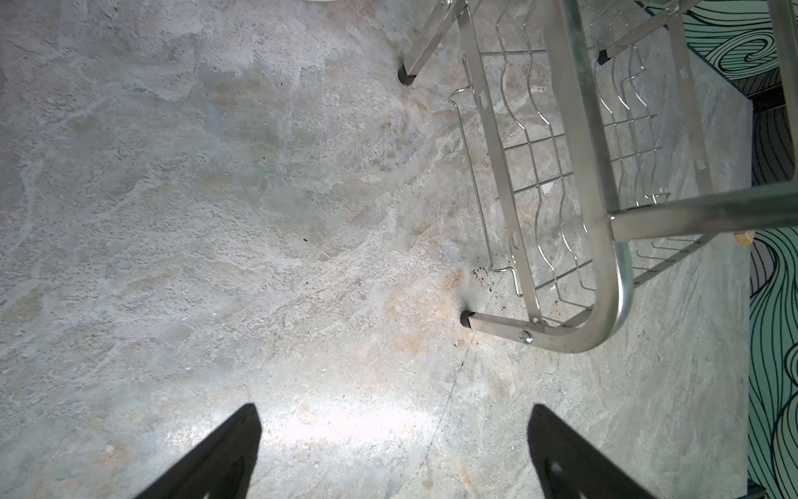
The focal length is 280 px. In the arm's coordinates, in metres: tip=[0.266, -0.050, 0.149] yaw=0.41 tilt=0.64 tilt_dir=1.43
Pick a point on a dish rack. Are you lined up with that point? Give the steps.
Dish rack: at (591, 221)
Spot straight below the gripper: (326, 334)
Error right in the picture ≈ 0.104 m
Error up in the picture ≈ 0.069 m
Picture right, in the arm's axes = (cos(yaw), sin(yaw)) = (cos(0.41), sin(0.41)) = (0.917, 0.399)
Picture up, in the arm's axes = (-sin(yaw), cos(yaw)) = (-0.399, 0.917)
Move = error right × picture right + error up × picture up = 0.104 × (0.917, 0.399) + 0.069 × (-0.399, 0.917) = (0.068, 0.105) m
Goal = tip + move = (0.266, -0.050) + (0.068, 0.105) = (0.334, 0.055) m
Distance to move = √(0.068² + 0.105²) = 0.125 m
Lined up (within 0.02 m)? 0.125 ≥ 0.02, so no
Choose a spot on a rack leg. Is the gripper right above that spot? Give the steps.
Rack leg: at (442, 23)
Spot straight below the gripper: (326, 334)
Error right in the picture ≈ 0.067 m
Error up in the picture ≈ 0.211 m
Picture right, in the arm's axes = (cos(yaw), sin(yaw)) = (cos(0.41), sin(0.41)) = (0.917, 0.399)
Picture up, in the arm's axes = (-sin(yaw), cos(yaw)) = (-0.399, 0.917)
Move = error right × picture right + error up × picture up = 0.067 × (0.917, 0.399) + 0.211 × (-0.399, 0.917) = (-0.023, 0.220) m
Goal = tip + move = (0.266, -0.050) + (-0.023, 0.220) = (0.243, 0.170) m
Distance to move = √((-0.023)² + 0.220²) = 0.221 m
Lined up (within 0.02 m)? 0.221 ≥ 0.02, so no
